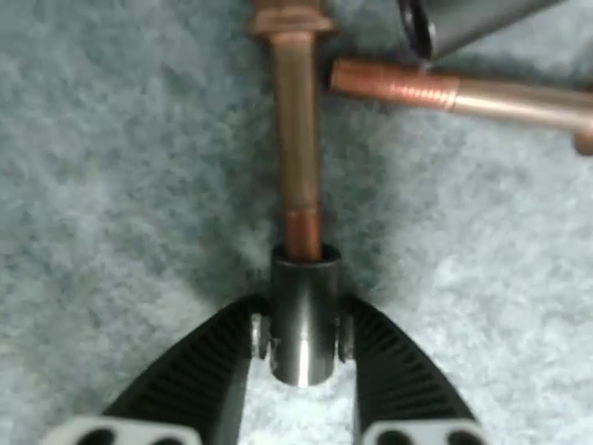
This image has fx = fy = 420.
The black sleeve at (305, 279) width (cm)? Just the number.
=> 1.8
So how far away from us is the spare sleeve at (463, 19) in this picture (cm)? Just the number.
=> 8.9
How far from the spare sleeve at (463, 19) is the black sleeve at (305, 279) (cm)? Just the number.
=> 6.8
So how far away from us is the black sleeve at (305, 279) in this picture (cm)? Just the number.
=> 10.3
